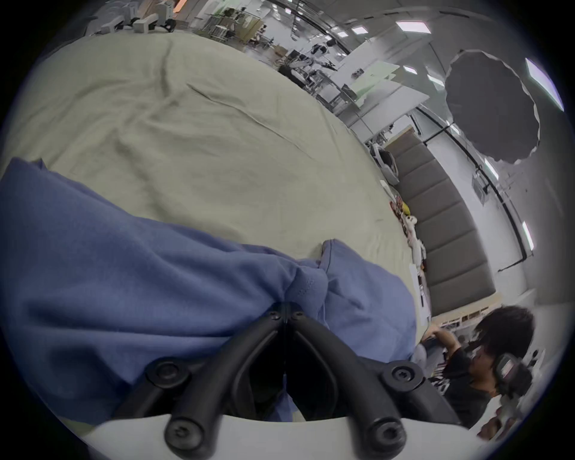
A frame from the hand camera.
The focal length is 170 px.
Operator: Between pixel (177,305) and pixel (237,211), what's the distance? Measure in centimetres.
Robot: 8.1 centimetres
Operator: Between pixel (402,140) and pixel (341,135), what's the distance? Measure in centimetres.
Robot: 72.1 centimetres
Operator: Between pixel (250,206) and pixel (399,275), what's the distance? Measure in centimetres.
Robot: 37.7 centimetres
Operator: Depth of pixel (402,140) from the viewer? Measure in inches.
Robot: 35.2 inches
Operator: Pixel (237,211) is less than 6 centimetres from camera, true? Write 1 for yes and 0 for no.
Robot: 0
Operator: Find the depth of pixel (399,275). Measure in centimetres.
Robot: 33.7 centimetres
